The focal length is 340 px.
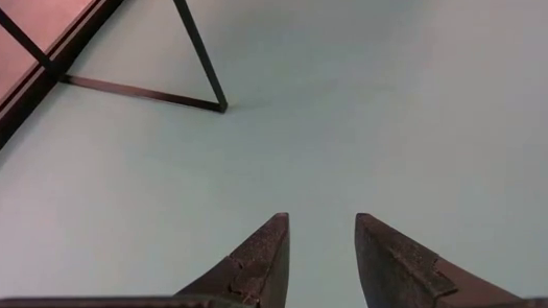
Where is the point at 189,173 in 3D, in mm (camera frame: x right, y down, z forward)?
(-74, 18, 303)

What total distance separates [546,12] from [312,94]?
278mm

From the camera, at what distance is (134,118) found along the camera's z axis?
0.35 meters

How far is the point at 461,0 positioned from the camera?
383mm

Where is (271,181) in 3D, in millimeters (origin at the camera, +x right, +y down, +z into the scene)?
(-1, 23, 288)

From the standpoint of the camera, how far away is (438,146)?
0.29m

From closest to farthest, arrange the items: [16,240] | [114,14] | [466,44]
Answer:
[16,240] < [466,44] < [114,14]

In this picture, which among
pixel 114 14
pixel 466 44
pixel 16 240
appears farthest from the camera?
pixel 114 14

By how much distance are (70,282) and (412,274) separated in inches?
11.11

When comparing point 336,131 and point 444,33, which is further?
point 444,33

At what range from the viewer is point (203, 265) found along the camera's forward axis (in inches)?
10.08

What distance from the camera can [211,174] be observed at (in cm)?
29.9

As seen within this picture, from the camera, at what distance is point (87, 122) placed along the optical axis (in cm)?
35.3

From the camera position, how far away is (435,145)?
28.7 cm

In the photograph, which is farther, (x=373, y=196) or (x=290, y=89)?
(x=290, y=89)

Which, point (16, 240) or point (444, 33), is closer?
point (16, 240)

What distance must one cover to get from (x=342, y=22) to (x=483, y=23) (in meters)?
0.15

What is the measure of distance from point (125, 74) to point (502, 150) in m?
0.38

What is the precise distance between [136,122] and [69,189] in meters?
0.09

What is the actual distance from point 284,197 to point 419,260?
21.0 centimetres

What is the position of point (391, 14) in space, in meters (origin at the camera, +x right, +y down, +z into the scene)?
(0.136, -0.160, 0.386)

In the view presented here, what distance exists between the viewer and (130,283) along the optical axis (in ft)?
0.84

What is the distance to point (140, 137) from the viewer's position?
33.3cm
